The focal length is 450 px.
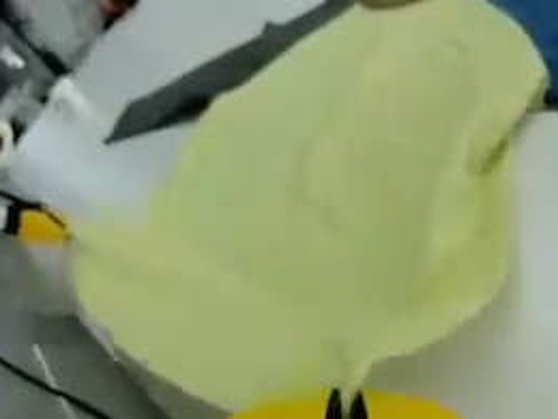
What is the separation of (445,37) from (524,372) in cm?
24.8

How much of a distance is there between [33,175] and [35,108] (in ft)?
17.306

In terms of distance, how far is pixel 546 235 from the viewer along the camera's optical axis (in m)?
0.180

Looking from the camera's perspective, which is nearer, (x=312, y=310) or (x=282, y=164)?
(x=312, y=310)

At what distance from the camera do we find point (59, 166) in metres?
0.829

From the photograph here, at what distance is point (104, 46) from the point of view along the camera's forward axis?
1551 mm

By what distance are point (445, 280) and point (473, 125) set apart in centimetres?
9.2

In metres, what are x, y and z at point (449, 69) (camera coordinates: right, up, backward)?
(0.114, 0.095, -0.282)

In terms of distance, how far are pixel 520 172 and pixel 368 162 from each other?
0.324 feet

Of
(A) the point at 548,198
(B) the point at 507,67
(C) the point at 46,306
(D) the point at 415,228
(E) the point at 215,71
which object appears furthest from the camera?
(E) the point at 215,71

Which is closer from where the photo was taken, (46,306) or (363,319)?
(363,319)

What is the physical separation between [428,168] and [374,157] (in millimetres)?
44

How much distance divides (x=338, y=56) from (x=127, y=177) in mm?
294

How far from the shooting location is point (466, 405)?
0.531 feet

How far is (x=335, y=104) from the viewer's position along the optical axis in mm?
341

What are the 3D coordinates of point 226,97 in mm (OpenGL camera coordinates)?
(-57, 117, -470)

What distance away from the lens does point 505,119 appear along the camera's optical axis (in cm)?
21.9

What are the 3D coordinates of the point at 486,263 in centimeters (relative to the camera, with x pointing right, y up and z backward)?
(8.9, -2.4, -18.3)

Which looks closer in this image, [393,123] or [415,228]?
[415,228]

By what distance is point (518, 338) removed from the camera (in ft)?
0.538

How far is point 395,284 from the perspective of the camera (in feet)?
0.698

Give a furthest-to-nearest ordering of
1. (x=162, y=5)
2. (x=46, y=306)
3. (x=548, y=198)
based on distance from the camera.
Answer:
(x=162, y=5)
(x=46, y=306)
(x=548, y=198)

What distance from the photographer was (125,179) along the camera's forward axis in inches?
21.08
